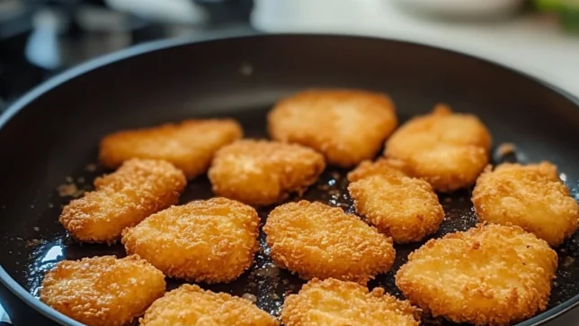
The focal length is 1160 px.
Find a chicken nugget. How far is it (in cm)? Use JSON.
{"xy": [481, 276], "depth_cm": 52.4}
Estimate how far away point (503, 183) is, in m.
0.584
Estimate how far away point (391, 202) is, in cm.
57.6
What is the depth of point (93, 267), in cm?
52.9
